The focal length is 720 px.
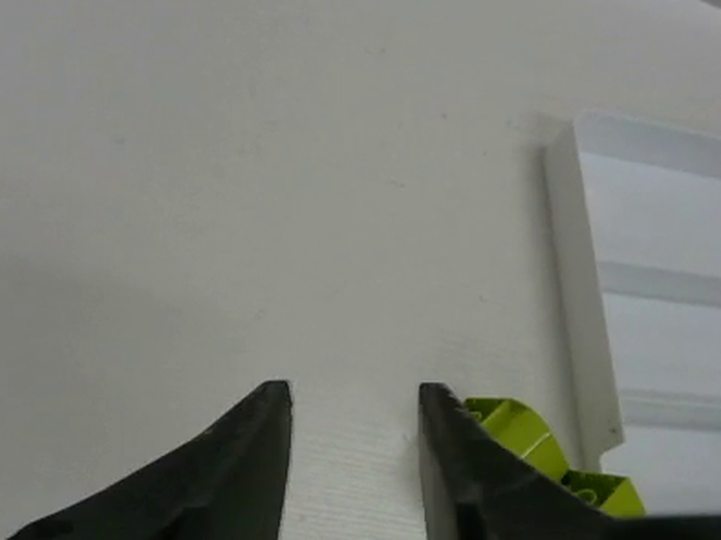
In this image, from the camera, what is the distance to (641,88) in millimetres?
510

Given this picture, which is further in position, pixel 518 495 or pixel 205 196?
pixel 205 196

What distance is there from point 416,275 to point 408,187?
0.056 metres

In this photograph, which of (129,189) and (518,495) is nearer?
(518,495)

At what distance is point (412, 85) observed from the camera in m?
0.449

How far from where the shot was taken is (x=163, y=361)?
32.7 centimetres

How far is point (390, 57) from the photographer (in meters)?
0.455

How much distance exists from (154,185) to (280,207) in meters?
0.064

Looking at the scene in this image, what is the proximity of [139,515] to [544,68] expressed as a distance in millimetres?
468

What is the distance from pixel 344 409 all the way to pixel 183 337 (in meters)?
0.083

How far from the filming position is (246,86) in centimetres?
41.3

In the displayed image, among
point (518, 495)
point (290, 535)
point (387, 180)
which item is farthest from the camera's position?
point (387, 180)

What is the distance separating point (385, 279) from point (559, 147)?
0.145 meters

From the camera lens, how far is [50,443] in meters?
0.298

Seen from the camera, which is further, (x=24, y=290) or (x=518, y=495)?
(x=24, y=290)

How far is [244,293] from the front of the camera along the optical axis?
354 mm

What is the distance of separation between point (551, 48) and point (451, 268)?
0.205 m

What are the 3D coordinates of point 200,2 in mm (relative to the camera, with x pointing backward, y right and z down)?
(-432, -93, -155)

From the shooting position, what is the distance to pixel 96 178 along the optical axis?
14.20 inches

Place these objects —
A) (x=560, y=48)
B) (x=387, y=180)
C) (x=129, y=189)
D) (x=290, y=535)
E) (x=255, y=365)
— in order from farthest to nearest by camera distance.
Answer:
(x=560, y=48) > (x=387, y=180) > (x=129, y=189) > (x=255, y=365) > (x=290, y=535)

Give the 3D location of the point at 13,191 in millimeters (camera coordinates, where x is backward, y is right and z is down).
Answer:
(-346, -163, -37)

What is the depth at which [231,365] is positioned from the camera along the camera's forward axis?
0.335 meters

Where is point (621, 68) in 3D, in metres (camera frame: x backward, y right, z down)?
(-0.515, 0.187, -0.144)
